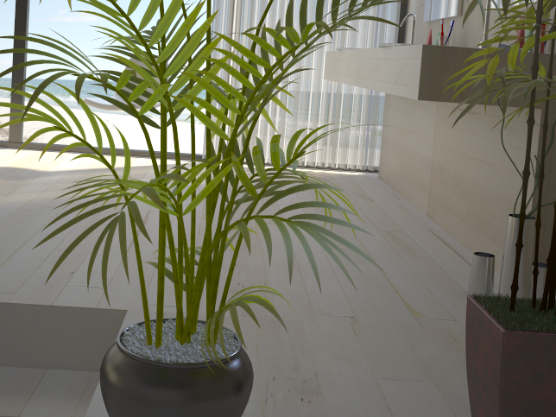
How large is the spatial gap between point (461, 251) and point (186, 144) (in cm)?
1252

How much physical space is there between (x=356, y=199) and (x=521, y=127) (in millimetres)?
1508

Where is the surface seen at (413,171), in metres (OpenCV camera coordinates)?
(0.71, -0.20, 4.00)

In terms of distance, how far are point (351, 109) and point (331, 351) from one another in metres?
3.13

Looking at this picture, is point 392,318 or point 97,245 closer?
point 97,245

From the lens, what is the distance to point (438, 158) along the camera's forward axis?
11.7ft

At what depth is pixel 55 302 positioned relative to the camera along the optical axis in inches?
81.9

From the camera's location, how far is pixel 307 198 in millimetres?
3962

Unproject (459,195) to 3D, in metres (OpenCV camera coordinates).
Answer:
(0.76, -0.06, 3.23)

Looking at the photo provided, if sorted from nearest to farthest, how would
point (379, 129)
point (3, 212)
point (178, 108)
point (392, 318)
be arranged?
point (178, 108) < point (392, 318) < point (3, 212) < point (379, 129)

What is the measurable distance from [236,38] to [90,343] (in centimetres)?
308

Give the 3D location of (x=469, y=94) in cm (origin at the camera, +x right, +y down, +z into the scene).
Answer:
(60, -36, 241)

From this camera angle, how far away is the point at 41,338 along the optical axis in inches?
81.3

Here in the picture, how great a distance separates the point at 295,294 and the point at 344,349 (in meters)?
0.42

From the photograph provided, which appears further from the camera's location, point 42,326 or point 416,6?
point 416,6

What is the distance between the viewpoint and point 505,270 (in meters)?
2.29

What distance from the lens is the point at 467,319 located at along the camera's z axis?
1.51 meters

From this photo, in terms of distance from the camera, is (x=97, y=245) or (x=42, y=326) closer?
(x=97, y=245)

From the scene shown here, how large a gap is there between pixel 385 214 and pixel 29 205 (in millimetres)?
1631

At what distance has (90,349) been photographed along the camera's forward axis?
2.08m

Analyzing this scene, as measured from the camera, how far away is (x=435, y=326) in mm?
2152

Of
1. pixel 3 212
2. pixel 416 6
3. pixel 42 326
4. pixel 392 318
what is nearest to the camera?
pixel 42 326

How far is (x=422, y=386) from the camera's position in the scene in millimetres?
1751
